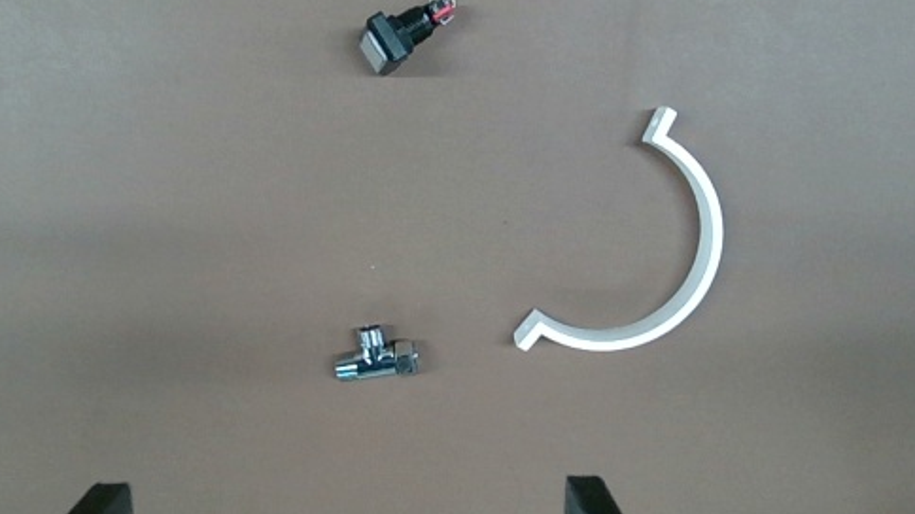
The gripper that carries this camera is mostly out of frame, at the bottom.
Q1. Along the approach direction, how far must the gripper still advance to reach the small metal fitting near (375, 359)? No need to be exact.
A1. Roughly 0.36 meters.

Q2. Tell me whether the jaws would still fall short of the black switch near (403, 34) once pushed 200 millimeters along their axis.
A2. Yep.

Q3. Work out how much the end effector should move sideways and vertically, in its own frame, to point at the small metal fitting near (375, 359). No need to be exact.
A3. Left by 0.01 meters; down by 0.07 meters.

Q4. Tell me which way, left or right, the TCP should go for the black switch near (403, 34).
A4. Right.

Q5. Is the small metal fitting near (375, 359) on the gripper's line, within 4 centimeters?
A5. Nope.

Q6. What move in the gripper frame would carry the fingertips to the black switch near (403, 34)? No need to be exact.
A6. Right by 0.01 meters; up by 0.15 meters; forward by 0.32 meters.

